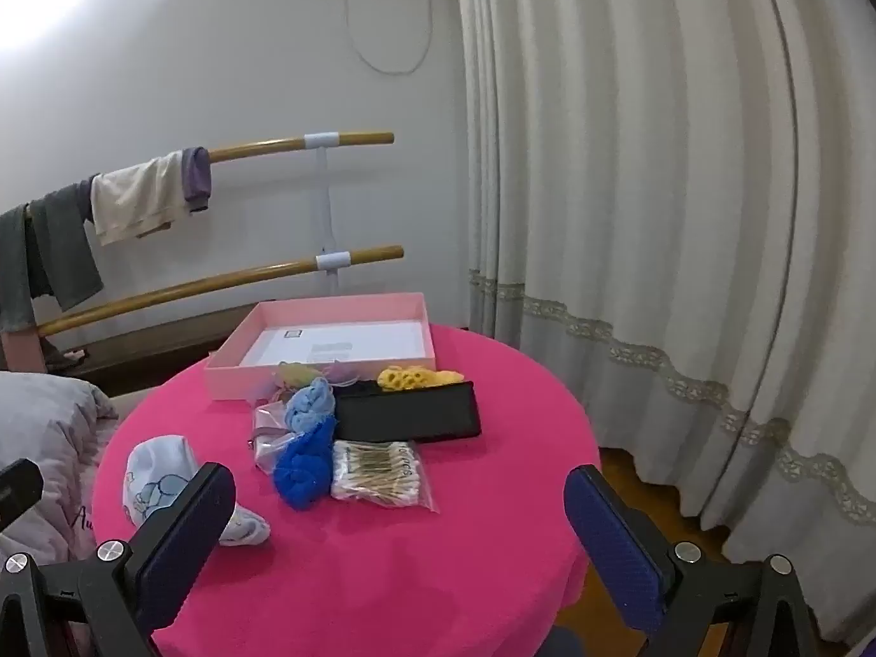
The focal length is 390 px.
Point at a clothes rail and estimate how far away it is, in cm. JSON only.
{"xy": [378, 254], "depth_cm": 150.2}
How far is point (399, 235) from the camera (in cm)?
189.8
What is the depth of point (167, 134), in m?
1.241
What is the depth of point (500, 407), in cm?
44.0
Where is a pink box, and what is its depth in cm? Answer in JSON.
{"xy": [368, 334], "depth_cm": 63.3}
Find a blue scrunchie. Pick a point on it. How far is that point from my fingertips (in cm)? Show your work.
Where the fingertips would meet: at (401, 464), depth ~ 12.9 cm
Blue scrunchie: at (300, 475), depth ~ 30.6 cm
Ahead = object depth - fingertip depth = 30.6 - 12.9 = 17.7 cm
Right of the fingertips ~ -8.1 cm
Down from the fingertips ~ 6.1 cm
Total distance = sqrt(ahead**2 + right**2 + down**2) = sqrt(17.7**2 + (-8.1)**2 + 6.1**2) = 20.4 cm
